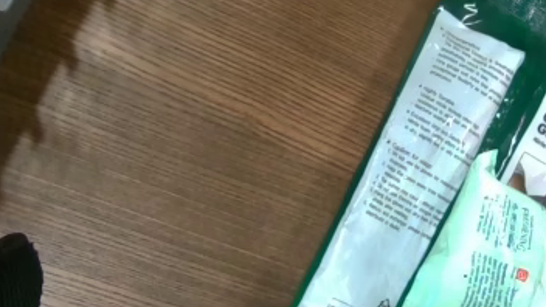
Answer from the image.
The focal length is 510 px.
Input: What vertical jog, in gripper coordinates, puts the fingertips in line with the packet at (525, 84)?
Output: Down: 4.6 centimetres.
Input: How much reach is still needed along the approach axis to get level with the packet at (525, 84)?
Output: 17.1 centimetres.
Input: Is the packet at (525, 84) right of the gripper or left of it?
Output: Right.
